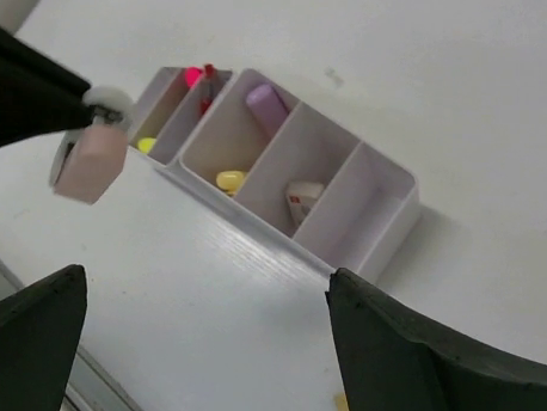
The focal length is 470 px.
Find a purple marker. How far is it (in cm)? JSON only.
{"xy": [268, 109], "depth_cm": 37.3}
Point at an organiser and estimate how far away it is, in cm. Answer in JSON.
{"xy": [366, 210], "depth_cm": 42.2}
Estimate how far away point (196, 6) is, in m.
0.607
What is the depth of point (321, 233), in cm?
38.1
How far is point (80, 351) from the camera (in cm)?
50.5
